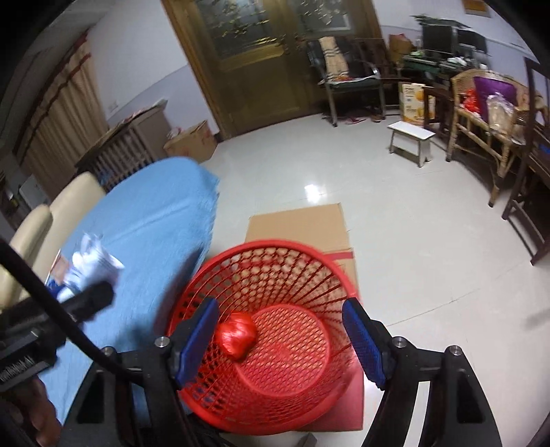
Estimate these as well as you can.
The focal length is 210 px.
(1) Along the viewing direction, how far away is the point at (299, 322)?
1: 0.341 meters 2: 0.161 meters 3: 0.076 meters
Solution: 1
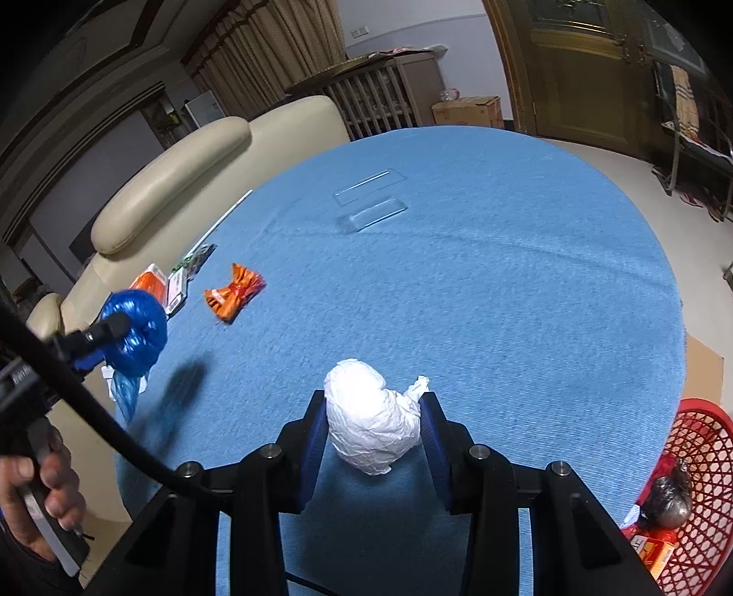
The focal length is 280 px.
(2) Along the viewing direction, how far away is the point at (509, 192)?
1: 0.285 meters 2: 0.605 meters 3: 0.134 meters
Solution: 1
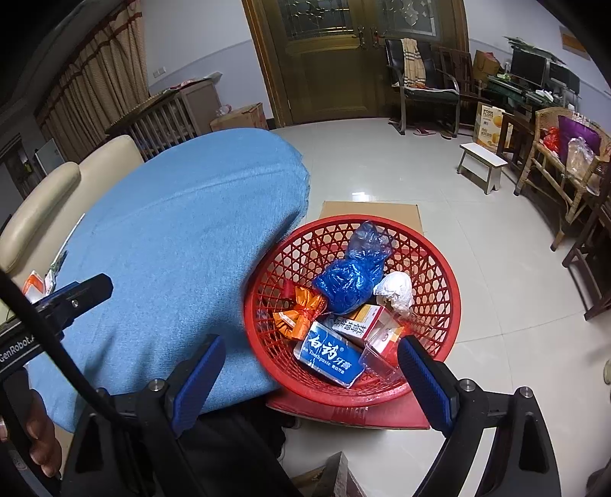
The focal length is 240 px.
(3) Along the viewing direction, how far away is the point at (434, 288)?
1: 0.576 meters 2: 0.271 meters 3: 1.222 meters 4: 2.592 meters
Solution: 2
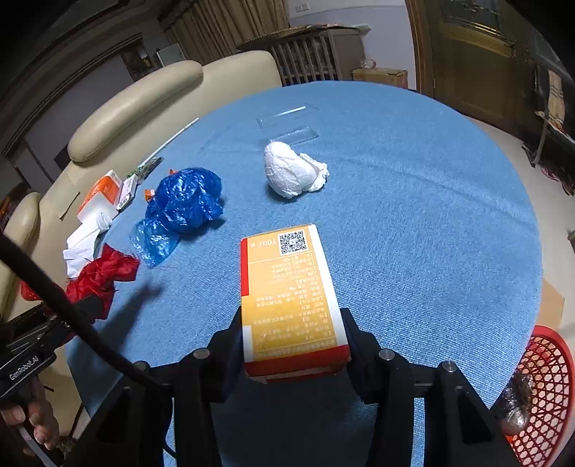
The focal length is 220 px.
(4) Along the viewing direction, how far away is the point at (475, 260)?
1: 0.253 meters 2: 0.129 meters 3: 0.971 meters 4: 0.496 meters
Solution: 2
